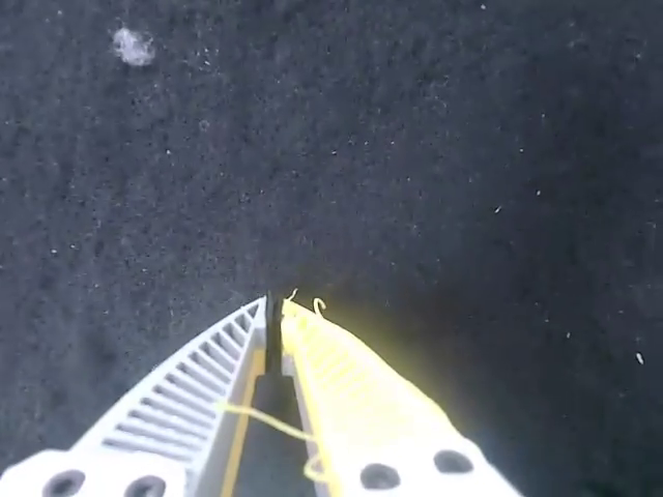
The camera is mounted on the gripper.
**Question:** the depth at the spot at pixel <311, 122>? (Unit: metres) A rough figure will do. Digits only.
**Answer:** 0.14

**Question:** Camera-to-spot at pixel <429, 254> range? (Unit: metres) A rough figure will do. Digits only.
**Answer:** 0.14

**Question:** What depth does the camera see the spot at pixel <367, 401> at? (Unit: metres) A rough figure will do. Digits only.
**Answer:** 0.09

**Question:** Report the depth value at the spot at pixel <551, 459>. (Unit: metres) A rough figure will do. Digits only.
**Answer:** 0.13

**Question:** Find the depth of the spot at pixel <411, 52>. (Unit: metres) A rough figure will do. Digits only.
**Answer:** 0.14

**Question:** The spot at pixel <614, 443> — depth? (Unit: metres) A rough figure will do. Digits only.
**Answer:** 0.13

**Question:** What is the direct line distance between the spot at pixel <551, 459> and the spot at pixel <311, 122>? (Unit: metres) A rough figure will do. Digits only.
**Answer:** 0.12

